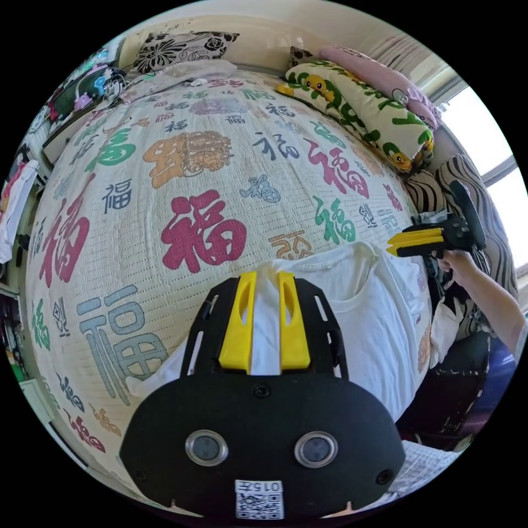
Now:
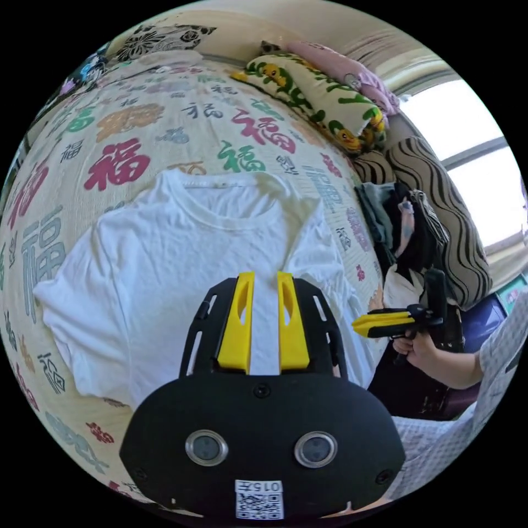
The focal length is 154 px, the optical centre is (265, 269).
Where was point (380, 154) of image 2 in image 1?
[430, 175]
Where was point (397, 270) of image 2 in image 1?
[444, 302]
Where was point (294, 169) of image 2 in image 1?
[373, 219]
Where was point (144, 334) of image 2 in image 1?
hidden
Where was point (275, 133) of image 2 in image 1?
[349, 172]
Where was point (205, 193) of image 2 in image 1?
[316, 276]
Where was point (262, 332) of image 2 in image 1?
hidden
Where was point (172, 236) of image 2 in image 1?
hidden
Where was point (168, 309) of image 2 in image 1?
hidden
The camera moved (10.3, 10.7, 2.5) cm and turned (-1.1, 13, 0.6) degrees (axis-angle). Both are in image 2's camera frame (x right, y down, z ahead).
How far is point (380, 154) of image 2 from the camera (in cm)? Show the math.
Match in image 1: (430, 175)
Lens distortion: too large to triangulate
Estimated depth ≈ 51.3 cm
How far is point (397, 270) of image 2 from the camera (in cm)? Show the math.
Match in image 1: (444, 302)
Lens distortion: too large to triangulate
Estimated depth ≈ 47.4 cm
